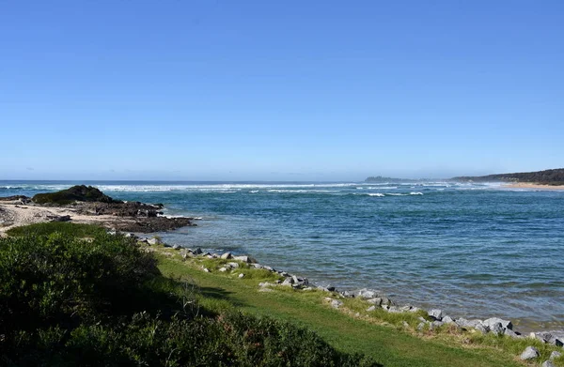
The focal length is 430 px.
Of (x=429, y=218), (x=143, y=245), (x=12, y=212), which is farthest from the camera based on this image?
(x=429, y=218)

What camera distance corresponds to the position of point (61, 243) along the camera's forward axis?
8227 mm

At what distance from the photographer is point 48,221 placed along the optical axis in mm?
28172

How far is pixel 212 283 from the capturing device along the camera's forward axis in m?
13.8

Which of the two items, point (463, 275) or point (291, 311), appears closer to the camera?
point (291, 311)

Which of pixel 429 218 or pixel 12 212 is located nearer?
pixel 12 212

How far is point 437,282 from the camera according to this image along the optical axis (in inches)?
619

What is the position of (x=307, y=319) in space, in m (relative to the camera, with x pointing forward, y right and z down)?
(10.62, 0.64, 3.38)

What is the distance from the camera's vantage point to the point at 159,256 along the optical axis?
17.9 meters

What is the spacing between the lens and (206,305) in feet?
31.3

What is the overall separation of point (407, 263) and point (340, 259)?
2.94m

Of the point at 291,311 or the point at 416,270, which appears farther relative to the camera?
the point at 416,270

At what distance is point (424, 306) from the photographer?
13.0m

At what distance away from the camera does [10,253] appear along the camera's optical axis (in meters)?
6.87

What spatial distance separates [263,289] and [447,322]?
5.46 m

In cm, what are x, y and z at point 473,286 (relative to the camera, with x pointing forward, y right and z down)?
(1511, 674, 364)

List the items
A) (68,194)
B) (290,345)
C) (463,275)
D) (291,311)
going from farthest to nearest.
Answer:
(68,194) > (463,275) > (291,311) > (290,345)

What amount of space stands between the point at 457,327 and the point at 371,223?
970 inches

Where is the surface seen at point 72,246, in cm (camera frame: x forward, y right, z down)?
(809, -395, 119)

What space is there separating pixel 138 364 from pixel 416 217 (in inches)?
1464

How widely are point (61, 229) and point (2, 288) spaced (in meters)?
16.6

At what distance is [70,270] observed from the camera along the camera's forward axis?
23.2 ft

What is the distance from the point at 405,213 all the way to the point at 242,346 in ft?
129
